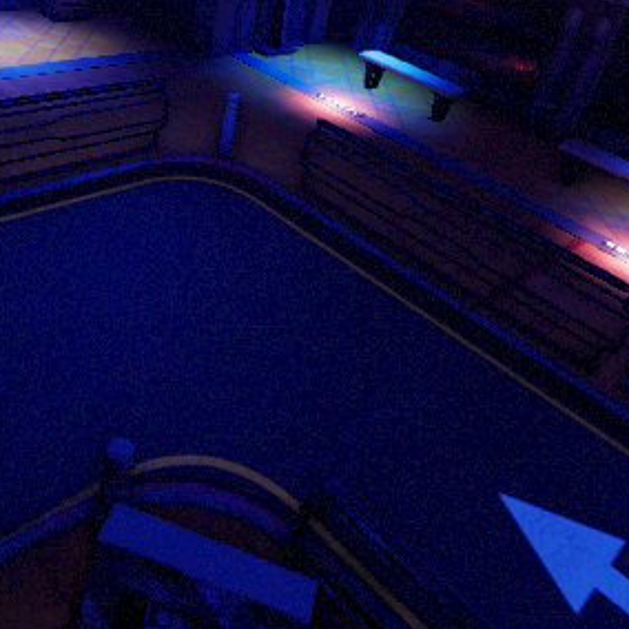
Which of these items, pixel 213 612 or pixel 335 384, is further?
pixel 335 384

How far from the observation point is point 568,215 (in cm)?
1266

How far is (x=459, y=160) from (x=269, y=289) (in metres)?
6.04

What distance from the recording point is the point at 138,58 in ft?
46.2

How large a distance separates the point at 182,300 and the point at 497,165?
774 centimetres

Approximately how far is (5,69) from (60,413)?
8.34 metres

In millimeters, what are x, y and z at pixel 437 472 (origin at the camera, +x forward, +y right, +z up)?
(7555, 1167, -1504)

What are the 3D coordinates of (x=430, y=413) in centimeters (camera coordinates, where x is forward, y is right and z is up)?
(821, 122, -101)

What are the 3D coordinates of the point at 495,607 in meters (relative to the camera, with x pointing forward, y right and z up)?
(6.56, 1.45, -2.37)

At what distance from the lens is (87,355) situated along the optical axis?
296 inches

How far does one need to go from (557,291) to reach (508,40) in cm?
820

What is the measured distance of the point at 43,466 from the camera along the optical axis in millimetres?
6348

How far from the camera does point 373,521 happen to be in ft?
16.5

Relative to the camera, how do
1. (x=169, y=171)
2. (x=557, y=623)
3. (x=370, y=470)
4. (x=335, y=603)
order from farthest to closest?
(x=169, y=171) > (x=370, y=470) > (x=557, y=623) > (x=335, y=603)

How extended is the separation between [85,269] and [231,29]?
8808 millimetres

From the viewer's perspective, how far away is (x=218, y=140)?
39.0 ft

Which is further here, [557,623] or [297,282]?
[297,282]

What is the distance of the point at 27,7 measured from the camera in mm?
15047

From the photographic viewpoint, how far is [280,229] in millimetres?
10461

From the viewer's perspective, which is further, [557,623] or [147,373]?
[147,373]

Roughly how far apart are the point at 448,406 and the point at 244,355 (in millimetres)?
2338

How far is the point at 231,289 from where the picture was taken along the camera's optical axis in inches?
356

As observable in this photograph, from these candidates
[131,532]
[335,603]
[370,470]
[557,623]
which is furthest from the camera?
[370,470]
